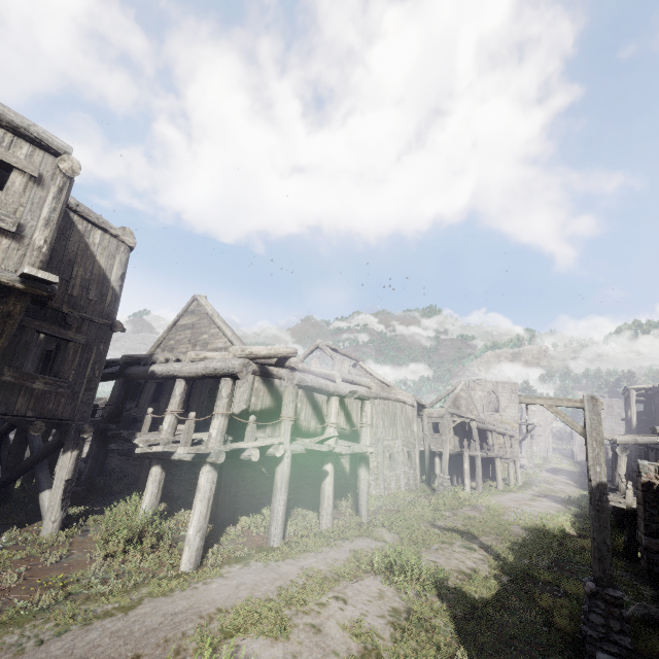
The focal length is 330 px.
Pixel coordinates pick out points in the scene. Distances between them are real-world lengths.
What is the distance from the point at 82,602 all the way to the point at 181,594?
5.25 feet

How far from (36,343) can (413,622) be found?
50.4 feet

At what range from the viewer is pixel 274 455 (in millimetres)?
9344

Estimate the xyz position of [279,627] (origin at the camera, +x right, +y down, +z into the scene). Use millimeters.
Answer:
(-811, 4841, 5352)

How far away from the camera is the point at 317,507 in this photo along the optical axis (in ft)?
44.2

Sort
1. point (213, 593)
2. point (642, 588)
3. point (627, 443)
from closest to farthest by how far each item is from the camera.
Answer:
point (213, 593)
point (642, 588)
point (627, 443)

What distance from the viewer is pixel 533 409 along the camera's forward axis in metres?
61.8

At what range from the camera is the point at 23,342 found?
7.81m

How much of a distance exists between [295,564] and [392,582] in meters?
2.27

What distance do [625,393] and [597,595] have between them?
40.3 metres

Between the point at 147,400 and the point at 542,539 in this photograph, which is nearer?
the point at 542,539

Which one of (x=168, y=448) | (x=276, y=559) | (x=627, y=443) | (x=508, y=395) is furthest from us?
(x=508, y=395)

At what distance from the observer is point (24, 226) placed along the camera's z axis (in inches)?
245

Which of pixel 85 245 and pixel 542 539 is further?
pixel 542 539

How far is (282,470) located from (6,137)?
962 cm

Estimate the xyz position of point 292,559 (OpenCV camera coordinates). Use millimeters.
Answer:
(-882, 5552, 7949)

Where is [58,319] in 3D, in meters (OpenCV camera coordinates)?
(-6.94, -0.25, 8.43)

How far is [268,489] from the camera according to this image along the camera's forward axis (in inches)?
462

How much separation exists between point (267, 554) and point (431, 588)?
3956 millimetres

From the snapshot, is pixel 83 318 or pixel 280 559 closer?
pixel 280 559

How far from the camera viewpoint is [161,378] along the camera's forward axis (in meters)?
11.2

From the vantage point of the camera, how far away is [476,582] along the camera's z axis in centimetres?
803

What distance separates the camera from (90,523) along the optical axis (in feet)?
29.6
